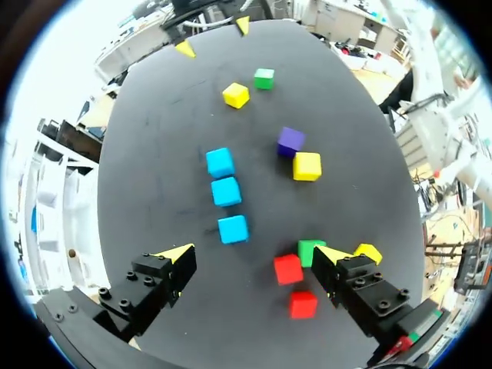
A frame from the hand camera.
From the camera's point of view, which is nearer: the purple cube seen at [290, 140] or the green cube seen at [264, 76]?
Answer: purple cube
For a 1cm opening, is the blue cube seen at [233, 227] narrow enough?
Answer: no
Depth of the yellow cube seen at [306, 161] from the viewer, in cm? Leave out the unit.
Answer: 20.0
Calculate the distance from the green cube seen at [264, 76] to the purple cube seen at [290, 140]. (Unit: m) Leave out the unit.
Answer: 0.142
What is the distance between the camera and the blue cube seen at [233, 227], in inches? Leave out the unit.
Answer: 7.5
